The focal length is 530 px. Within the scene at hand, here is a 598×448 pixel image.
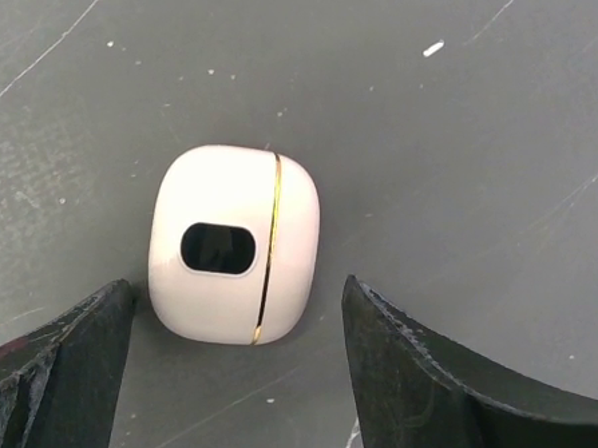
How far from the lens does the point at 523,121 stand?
183 mm

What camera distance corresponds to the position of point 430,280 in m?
0.177

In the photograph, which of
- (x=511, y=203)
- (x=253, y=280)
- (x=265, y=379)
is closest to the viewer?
(x=253, y=280)

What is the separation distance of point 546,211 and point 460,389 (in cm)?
12.9

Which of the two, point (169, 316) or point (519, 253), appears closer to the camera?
point (169, 316)

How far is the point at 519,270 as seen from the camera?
187 millimetres

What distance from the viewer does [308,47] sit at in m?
0.159

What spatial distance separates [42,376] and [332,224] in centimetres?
10.2

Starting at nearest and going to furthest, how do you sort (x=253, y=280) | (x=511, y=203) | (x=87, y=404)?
1. (x=87, y=404)
2. (x=253, y=280)
3. (x=511, y=203)

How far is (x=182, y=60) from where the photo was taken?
0.485ft

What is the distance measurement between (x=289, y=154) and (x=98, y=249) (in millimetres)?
63

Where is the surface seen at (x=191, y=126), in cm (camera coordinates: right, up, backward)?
(-3.1, 2.8, -15.0)

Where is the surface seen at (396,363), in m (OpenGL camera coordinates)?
(0.018, -0.026, -0.101)

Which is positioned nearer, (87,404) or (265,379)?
(87,404)

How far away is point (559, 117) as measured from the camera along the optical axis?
7.37 inches

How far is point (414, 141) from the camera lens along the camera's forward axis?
6.75 inches

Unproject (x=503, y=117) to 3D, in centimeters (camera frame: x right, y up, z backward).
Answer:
(6.8, 3.6, -18.1)

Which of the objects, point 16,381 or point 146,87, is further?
point 146,87

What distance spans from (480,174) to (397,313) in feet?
0.260

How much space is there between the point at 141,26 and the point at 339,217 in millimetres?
81

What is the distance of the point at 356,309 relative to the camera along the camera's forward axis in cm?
13.5

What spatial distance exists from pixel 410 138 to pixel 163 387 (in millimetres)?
109

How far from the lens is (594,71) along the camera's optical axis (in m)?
0.190
